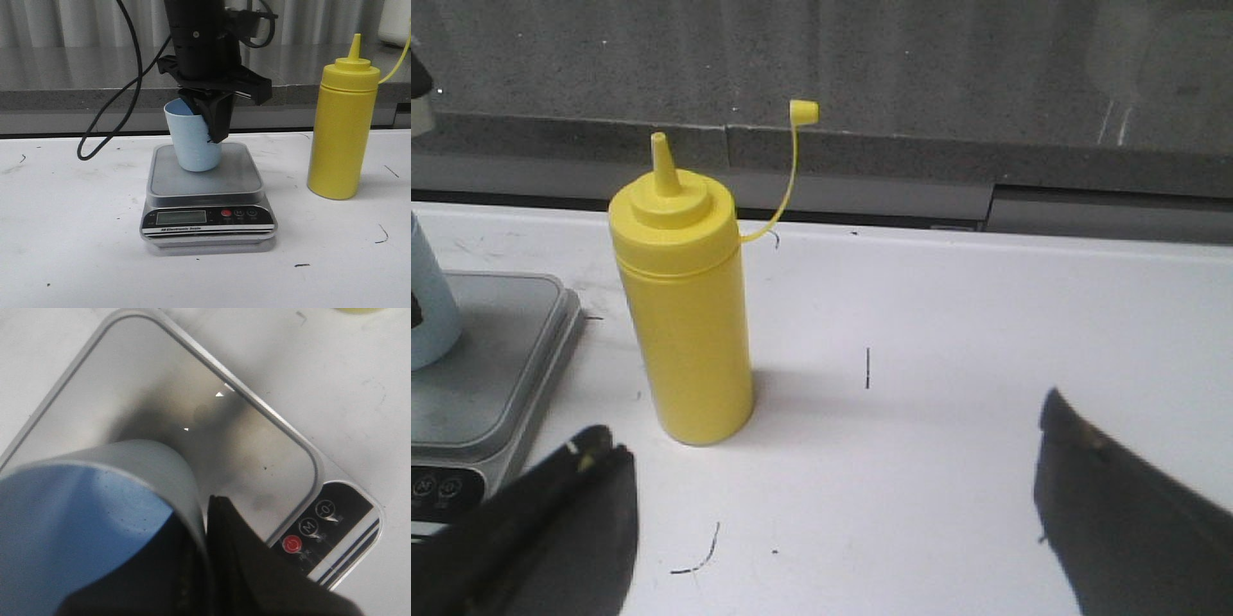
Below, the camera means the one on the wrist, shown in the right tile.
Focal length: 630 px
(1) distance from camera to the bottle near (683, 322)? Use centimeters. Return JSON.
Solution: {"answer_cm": 31.8}
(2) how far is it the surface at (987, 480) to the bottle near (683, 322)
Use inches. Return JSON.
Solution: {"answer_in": 8.1}
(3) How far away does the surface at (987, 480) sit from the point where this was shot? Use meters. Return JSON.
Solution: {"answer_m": 0.384}
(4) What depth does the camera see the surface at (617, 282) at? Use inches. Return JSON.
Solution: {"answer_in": 19.9}
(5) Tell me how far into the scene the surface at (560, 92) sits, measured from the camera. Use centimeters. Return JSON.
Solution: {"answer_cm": 53.8}
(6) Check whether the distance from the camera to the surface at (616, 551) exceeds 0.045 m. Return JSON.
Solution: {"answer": true}
